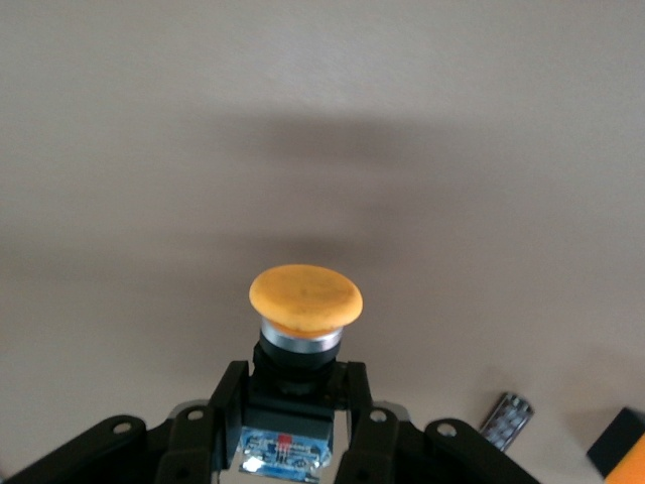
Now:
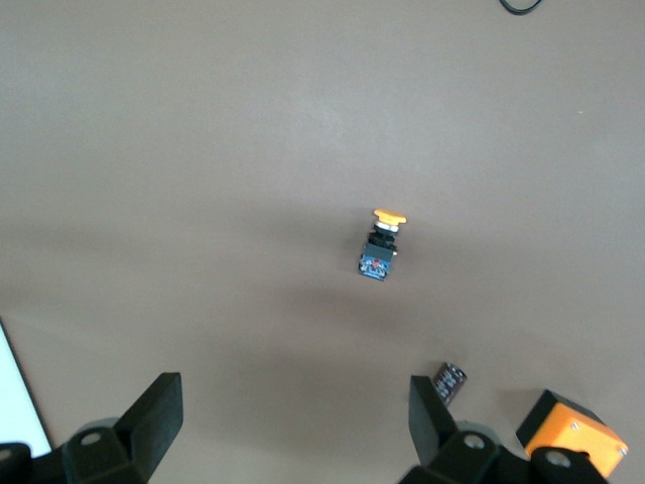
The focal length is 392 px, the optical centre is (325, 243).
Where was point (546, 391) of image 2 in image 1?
[626, 409]
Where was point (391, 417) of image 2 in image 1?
hidden
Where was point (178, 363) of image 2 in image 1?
hidden
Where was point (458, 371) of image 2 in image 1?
[521, 404]
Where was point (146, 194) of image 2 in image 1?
[88, 237]
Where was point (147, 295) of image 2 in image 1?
[120, 361]
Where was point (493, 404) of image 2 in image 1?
[561, 428]
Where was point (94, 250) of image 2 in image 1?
[35, 316]
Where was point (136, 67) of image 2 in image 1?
[23, 53]
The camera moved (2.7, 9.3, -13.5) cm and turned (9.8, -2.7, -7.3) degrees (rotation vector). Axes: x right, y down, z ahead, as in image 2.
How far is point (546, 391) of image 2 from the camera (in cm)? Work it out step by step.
Match in image 1: (626, 409)
Lens distortion: small
Without the rotation = (626, 409) rotated by (-9.8, 2.7, 7.3) degrees = (659, 550)
Parallax in y = 550 - 391 = 159 px
Pixels from centre = 550 - 243 = 307 px
Depth = (focal length · move down - pixels from centre · move ahead) / parallax = (392 · 9.3 - 307 · (-13.5)) / 159 = (3645.6 - (-4144.5)) / 159 = 7790.1 / 159 = 49.0 cm
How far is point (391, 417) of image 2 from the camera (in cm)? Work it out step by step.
Match in image 1: hidden, so can't triangulate
Depth by eye ≈ 52.3 cm
